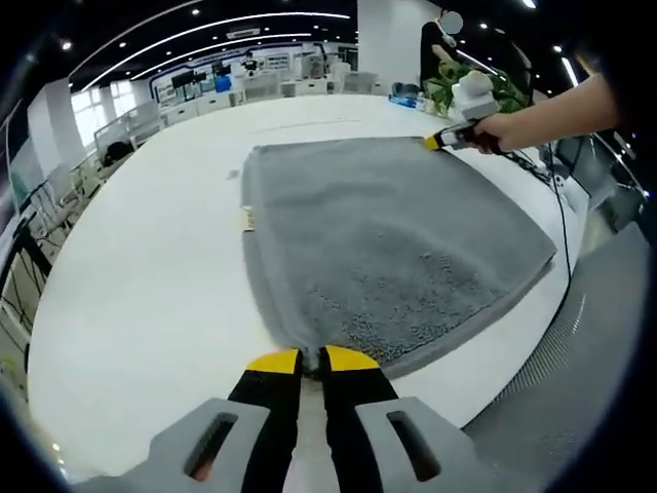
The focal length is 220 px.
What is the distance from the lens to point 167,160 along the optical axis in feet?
1.230

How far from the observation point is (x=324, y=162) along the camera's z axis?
0.284 m

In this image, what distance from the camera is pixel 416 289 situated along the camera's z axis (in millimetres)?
144

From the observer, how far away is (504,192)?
27.3 centimetres

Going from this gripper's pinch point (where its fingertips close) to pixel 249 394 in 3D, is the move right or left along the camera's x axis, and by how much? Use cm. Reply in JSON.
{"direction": "left", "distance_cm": 2.4}

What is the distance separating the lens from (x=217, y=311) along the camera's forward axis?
14.3 cm

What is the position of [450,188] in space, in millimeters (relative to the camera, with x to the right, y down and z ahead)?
(167, -80, 240)

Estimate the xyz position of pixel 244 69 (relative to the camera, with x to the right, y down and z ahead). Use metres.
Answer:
(-1.166, -2.741, 2.301)

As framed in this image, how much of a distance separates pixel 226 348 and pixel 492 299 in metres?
0.201

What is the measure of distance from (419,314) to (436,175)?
8.62 inches

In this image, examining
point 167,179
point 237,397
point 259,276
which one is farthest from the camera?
point 167,179

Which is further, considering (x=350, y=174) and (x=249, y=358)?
(x=350, y=174)

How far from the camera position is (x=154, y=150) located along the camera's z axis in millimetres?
472

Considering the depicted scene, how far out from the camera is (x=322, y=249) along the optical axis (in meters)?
0.173

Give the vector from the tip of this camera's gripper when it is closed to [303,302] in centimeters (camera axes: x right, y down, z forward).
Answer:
(-1.0, -1.6, 1.8)

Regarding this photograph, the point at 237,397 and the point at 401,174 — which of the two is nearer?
the point at 237,397

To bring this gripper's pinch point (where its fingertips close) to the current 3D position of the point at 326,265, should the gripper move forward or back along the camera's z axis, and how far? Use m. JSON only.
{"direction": "forward", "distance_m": 0.038}

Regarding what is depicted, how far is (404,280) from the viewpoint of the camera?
14.9 cm

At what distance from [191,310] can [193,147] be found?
44.8 centimetres

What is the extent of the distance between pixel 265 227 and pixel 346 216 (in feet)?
0.246

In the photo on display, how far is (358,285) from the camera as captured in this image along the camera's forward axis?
15.0 centimetres

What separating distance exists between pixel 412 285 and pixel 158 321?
199mm

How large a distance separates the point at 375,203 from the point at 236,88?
119.31 inches

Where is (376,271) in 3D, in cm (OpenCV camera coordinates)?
(4.0, 1.6, 15.7)

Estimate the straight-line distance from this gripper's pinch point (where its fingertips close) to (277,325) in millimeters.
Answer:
29

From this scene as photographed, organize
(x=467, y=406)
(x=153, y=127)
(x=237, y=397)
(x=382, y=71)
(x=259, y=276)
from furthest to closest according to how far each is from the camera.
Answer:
(x=382, y=71) > (x=153, y=127) > (x=259, y=276) > (x=467, y=406) > (x=237, y=397)

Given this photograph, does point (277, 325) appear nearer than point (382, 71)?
Yes
